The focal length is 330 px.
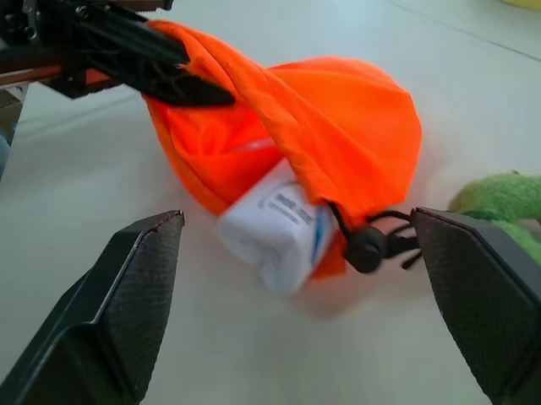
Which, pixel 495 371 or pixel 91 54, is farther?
pixel 91 54

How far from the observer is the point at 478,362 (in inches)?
2.74

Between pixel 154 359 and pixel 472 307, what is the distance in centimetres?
7.1

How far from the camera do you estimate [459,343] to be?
76 millimetres

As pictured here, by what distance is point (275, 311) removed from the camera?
13.5cm

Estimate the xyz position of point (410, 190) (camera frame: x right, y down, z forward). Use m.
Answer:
(0.075, -0.006, 0.172)

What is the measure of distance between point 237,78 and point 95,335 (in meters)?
0.109

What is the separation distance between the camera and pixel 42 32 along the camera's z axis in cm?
14.1

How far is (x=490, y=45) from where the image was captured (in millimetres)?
273

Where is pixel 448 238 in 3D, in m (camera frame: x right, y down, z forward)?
(0.045, 0.009, 0.081)

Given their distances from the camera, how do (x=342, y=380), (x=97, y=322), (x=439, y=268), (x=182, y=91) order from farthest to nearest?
1. (x=182, y=91)
2. (x=342, y=380)
3. (x=439, y=268)
4. (x=97, y=322)

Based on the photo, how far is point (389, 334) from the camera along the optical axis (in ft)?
0.401

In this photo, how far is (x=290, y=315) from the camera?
134mm

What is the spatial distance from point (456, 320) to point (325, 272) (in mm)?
66

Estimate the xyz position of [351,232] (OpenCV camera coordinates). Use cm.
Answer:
(3.2, 1.1, 12.7)

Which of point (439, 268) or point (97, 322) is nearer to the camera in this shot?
point (97, 322)

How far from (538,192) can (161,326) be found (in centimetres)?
15.5

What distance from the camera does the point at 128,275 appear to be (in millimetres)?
66

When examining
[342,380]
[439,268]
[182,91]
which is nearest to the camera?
[439,268]

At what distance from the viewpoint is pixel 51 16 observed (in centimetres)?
13.9

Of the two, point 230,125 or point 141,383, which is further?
point 230,125

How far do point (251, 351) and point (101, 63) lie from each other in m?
0.137

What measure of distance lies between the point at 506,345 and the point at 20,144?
12.62 inches
